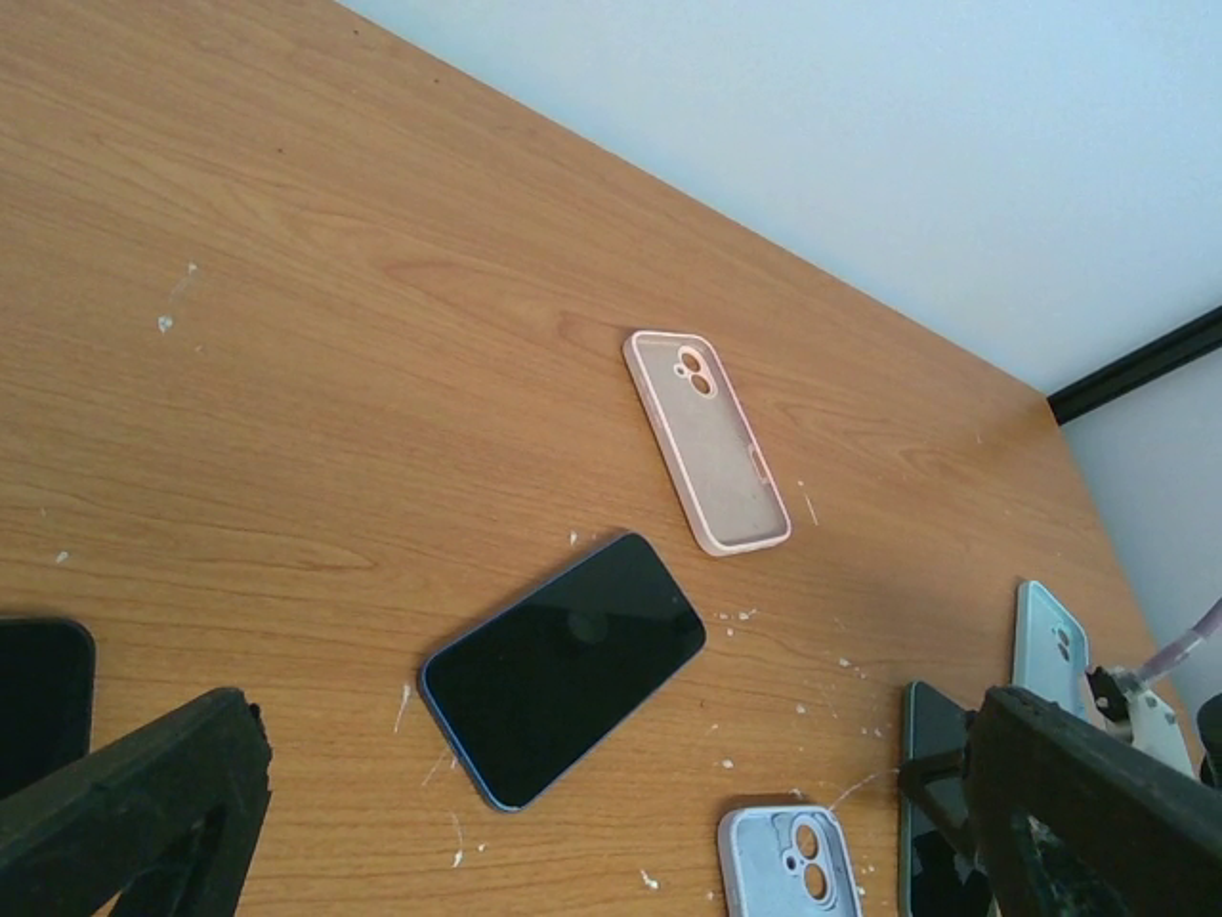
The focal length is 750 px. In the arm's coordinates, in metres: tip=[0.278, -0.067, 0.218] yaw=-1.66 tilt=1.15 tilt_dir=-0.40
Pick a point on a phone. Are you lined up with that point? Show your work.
Phone: pixel (531, 688)
Where the gripper would land if lowered straight down: (243, 886)
Gap right in the picture ≈ 0.095 m
Gap up in the picture ≈ 0.081 m
Picture right, in the arm's axes = (cos(yaw), sin(yaw)) = (cos(-1.66), sin(-1.66)) = (-0.089, -0.996)
Picture up, in the arm's axes = (-sin(yaw), cos(yaw)) = (0.996, -0.089)
Move = gap right × picture right + gap up × picture up = 0.095 × (-0.089, -0.996) + 0.081 × (0.996, -0.089) = (0.072, -0.102) m
Target = tip + move = (0.278, -0.067) + (0.072, -0.102) = (0.350, -0.169) m
Distance to move = √(0.072² + (-0.102)²) = 0.125 m
Lined up (within 0.02 m)? 0.125 ≥ 0.02, so no
